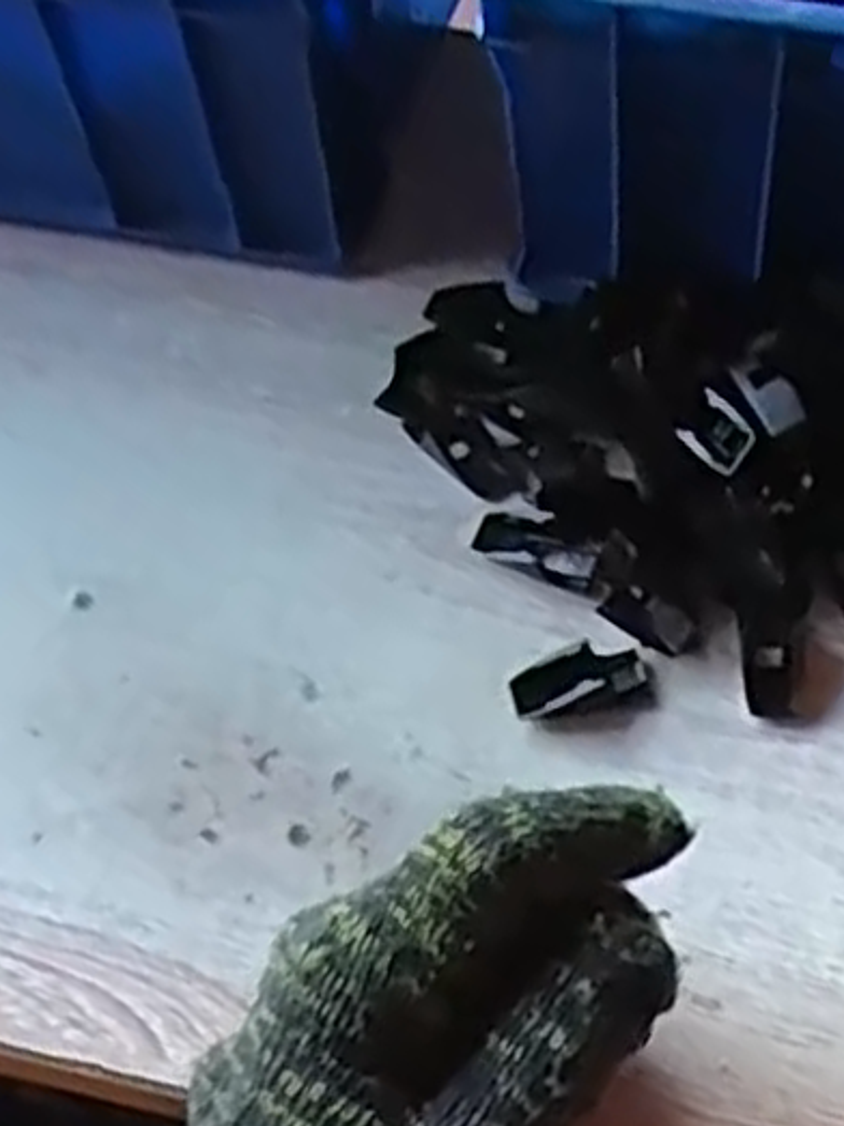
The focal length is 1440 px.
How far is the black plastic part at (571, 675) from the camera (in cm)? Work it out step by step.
Opposite edges: (510, 696), (648, 665)
True size ≈ 4.2 cm
Size in the image = √((648 − 510)² + (696 − 665)²) = 141 px
Distance = focal length × true size / size in the image = 1440 × 4.2 / 141 = 42.9 cm
